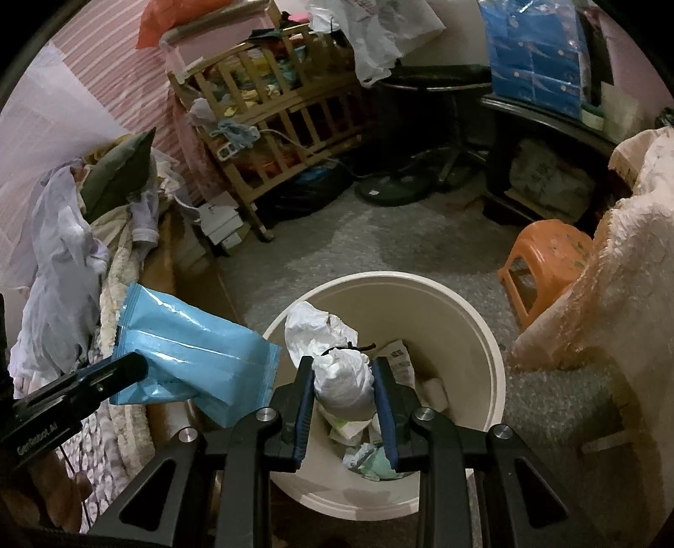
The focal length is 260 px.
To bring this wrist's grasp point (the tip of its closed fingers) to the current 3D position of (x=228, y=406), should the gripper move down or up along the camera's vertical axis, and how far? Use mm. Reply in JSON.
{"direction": "down", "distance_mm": 30}

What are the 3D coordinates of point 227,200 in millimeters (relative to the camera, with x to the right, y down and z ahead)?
(-536, -467, 1105)

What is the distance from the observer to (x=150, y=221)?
389 millimetres

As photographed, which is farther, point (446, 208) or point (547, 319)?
point (446, 208)

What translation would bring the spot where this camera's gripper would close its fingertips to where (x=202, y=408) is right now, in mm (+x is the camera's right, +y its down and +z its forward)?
(-89, 35, 11)

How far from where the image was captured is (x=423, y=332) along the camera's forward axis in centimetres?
35.0

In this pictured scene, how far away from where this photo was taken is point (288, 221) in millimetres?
1159

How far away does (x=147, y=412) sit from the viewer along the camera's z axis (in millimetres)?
185

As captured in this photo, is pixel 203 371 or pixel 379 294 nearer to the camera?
pixel 203 371

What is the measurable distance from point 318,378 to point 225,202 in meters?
1.240

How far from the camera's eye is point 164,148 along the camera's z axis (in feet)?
3.542

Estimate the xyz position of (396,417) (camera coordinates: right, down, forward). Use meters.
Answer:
(0.019, 0.040, 0.080)

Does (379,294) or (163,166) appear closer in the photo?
(379,294)

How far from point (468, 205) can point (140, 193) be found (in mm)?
1056

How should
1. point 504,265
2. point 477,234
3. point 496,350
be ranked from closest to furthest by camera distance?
point 496,350, point 504,265, point 477,234

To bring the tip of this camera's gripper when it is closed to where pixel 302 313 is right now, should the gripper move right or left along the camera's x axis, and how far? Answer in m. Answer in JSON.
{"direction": "left", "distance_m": 0.021}

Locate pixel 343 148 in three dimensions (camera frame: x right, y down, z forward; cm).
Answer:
(1.8, -67.2, 102.8)

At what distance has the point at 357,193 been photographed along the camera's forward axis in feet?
3.630

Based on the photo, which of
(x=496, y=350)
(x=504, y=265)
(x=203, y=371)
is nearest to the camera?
(x=203, y=371)

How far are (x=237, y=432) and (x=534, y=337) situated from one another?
15.15 inches

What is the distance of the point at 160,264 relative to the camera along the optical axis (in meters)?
0.371

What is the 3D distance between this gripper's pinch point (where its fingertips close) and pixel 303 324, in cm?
3.0

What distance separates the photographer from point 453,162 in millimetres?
920

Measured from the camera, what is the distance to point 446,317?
0.945 ft

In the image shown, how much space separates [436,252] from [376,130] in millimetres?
707

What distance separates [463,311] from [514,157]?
0.691 meters

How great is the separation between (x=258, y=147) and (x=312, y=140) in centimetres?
23.4
